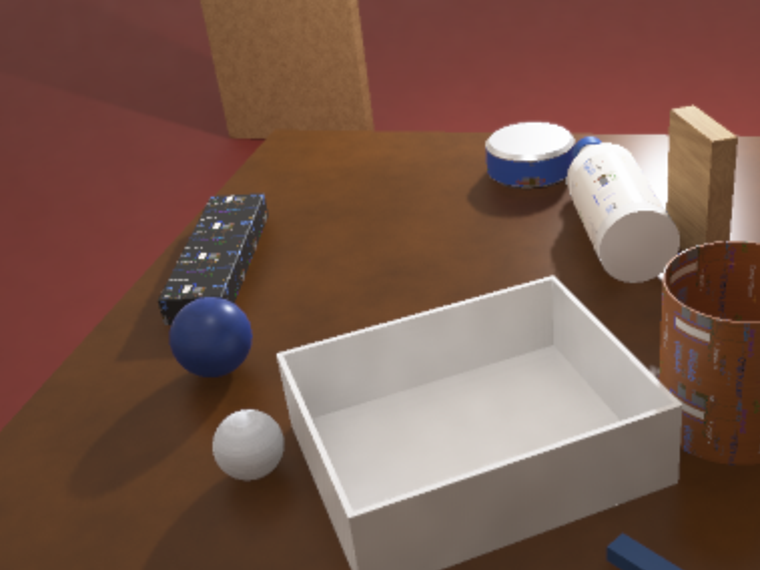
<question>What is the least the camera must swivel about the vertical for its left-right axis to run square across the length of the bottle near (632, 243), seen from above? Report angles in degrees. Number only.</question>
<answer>2</answer>
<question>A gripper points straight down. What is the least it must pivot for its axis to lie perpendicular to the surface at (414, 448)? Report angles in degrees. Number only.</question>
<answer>0</answer>
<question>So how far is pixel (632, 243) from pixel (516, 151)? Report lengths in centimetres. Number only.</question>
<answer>20</answer>
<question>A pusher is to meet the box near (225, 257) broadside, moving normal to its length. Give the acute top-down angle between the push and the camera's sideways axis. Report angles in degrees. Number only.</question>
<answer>9</answer>
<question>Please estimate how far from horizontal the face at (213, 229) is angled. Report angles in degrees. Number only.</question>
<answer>0</answer>
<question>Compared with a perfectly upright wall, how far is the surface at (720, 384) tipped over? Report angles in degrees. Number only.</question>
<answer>0</answer>
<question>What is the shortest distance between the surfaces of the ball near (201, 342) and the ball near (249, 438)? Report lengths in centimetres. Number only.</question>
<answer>7</answer>
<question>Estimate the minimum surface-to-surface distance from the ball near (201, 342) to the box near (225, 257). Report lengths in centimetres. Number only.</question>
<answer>3</answer>
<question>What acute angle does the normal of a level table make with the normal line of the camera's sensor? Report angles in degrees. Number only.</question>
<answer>59</answer>
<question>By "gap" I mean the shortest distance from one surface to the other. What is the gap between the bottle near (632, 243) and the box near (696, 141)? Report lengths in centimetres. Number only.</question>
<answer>1</answer>
